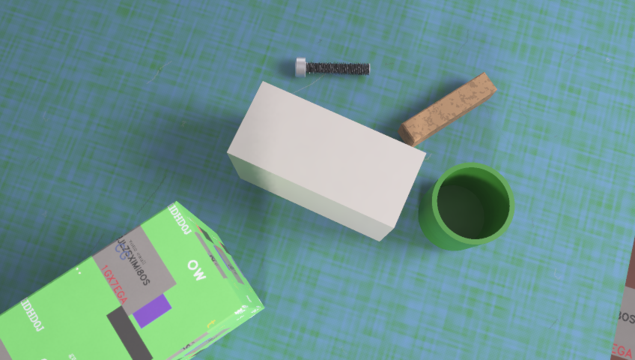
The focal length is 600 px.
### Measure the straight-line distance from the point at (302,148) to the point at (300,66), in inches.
3

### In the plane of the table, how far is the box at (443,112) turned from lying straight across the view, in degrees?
33

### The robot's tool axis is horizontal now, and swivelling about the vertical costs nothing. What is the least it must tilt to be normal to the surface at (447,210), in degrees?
90

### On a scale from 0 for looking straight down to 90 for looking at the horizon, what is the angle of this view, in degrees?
12

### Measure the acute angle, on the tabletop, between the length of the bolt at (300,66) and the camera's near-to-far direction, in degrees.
87

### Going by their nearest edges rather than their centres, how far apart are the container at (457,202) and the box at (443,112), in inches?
1

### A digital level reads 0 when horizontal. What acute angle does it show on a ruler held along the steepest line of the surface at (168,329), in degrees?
0

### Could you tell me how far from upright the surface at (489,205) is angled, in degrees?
1

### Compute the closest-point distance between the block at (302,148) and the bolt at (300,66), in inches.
1

